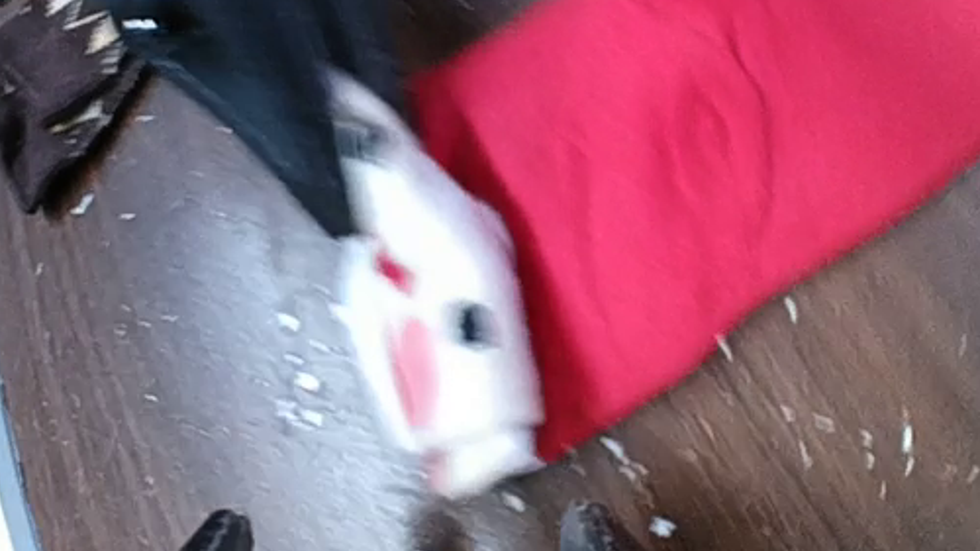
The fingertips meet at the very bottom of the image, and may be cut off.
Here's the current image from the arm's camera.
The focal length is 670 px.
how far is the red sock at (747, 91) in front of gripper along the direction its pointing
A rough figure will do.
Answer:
roughly 6 centimetres
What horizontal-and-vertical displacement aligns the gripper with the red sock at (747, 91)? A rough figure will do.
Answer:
right 7 centimetres; up 6 centimetres
